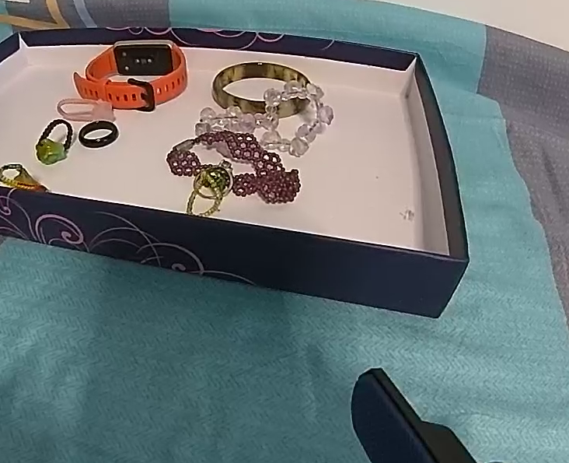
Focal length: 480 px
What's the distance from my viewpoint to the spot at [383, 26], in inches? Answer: That's 13.4 in.
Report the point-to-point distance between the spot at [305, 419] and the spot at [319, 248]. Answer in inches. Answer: roughly 2.2 in
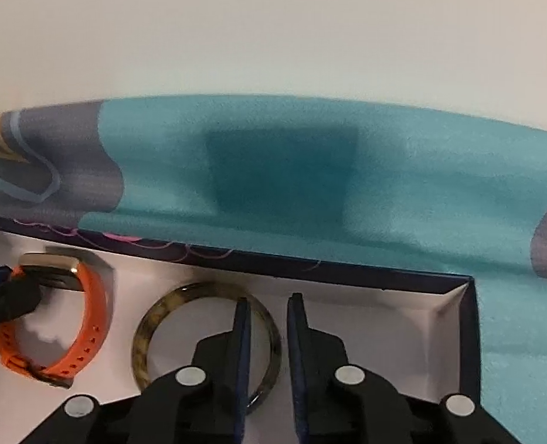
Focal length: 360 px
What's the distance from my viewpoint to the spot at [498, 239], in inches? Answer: That's 6.4 in.
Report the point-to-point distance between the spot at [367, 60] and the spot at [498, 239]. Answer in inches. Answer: roughly 4.5 in
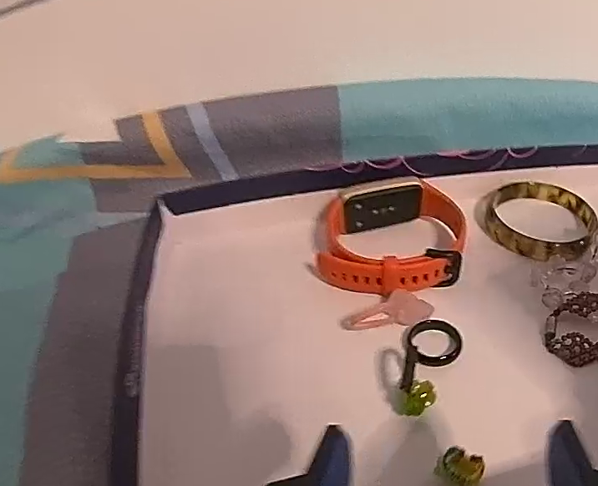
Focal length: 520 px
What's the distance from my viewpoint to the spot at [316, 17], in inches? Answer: That's 11.7 in.
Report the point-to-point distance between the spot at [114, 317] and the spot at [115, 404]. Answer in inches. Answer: roughly 3.2 in
